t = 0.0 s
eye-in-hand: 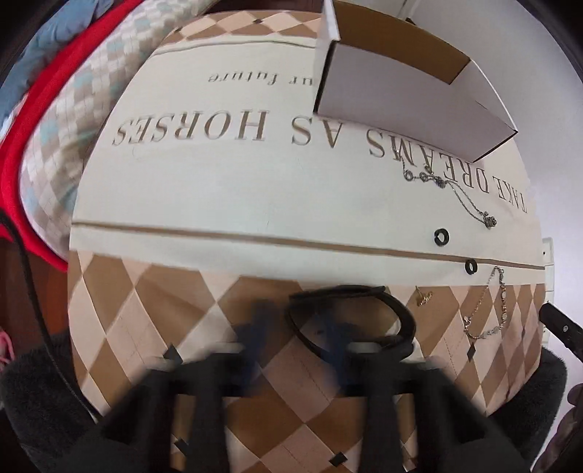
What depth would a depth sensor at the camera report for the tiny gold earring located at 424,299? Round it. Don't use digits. fourteen centimetres
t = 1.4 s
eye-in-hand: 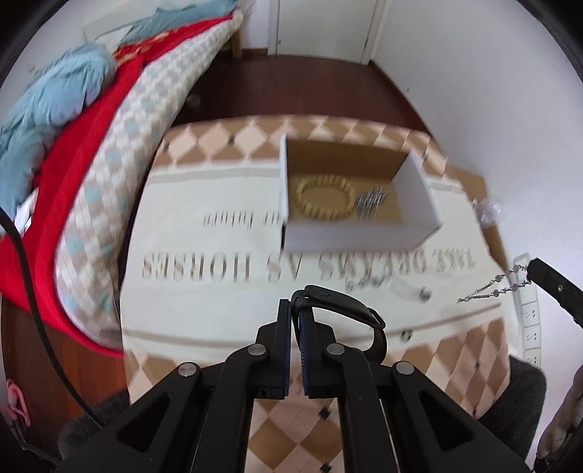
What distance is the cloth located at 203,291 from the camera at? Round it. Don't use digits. twenty-three centimetres
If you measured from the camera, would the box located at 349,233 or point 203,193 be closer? the box located at 349,233
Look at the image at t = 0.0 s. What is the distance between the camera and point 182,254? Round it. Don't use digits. fourteen centimetres
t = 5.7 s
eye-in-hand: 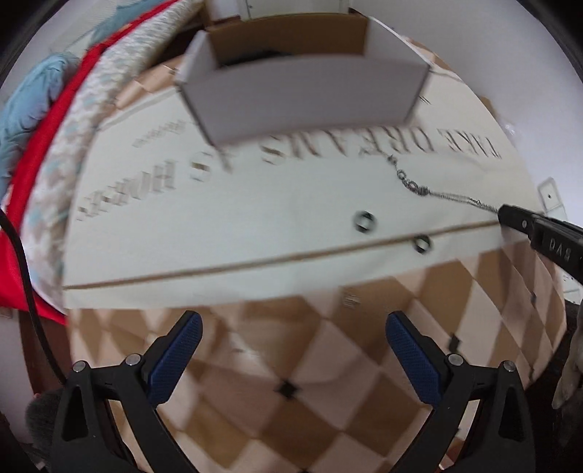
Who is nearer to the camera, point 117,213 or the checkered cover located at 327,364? the checkered cover located at 327,364
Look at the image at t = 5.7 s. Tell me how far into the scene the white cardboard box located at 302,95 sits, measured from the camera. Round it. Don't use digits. thirteen centimetres
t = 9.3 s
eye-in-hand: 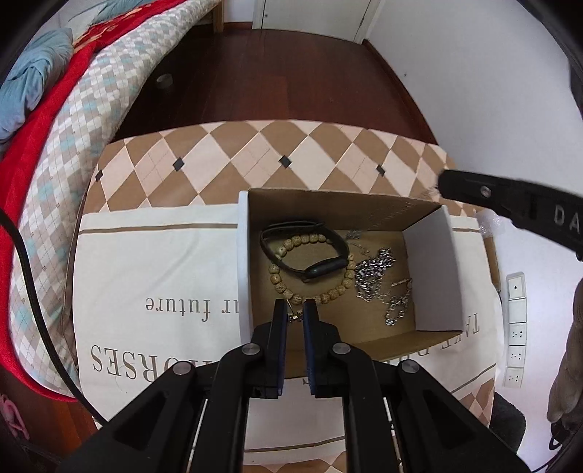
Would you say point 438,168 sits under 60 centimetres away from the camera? yep
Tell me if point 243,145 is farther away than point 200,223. yep
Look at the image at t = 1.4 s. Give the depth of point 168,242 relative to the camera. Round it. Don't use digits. twenty-five centimetres
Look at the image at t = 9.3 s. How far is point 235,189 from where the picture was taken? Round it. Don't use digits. twenty-two centimetres
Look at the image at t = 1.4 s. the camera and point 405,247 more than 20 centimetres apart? yep
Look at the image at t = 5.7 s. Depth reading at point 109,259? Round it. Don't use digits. fifteen centimetres
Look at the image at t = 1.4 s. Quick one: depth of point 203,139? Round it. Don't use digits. thirty-three centimetres
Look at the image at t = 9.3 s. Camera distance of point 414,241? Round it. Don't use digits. twenty-two centimetres
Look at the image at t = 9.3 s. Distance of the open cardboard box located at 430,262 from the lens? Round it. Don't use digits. nineteen centimetres
